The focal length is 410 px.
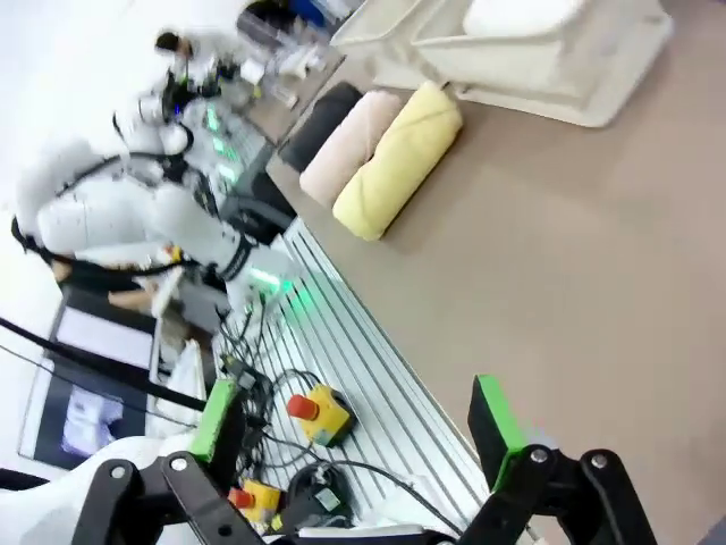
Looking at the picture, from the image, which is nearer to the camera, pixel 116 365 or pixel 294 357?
pixel 294 357

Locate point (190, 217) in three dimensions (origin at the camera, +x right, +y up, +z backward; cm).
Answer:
(-38.2, 14.0, -85.0)

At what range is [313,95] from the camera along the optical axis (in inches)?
68.14

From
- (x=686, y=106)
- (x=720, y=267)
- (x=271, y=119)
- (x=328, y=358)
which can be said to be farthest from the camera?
(x=271, y=119)

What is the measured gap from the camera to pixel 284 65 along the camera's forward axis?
2.217m

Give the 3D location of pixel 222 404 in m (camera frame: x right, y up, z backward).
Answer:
(-0.042, -0.037, -0.115)

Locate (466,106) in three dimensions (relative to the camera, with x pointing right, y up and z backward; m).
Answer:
(0.146, 0.248, -0.540)

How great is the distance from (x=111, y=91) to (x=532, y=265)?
509.3 cm

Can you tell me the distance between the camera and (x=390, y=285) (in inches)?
19.64

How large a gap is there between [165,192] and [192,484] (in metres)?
0.866

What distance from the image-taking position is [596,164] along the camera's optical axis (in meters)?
0.348

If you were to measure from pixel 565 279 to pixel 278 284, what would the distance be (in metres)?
0.762

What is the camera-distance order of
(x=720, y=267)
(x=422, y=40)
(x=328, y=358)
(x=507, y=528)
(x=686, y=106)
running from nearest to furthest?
(x=507, y=528)
(x=720, y=267)
(x=686, y=106)
(x=422, y=40)
(x=328, y=358)

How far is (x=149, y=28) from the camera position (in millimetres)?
3655

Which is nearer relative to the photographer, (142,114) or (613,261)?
(613,261)

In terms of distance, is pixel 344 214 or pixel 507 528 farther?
pixel 344 214

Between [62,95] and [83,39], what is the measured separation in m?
0.707

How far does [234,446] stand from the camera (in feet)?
0.374

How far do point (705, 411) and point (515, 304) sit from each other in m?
0.195

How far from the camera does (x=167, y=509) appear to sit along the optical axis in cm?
8.5

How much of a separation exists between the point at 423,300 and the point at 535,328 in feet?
0.468

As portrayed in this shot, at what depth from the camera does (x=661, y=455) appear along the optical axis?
0.211 metres

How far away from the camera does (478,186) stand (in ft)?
1.505
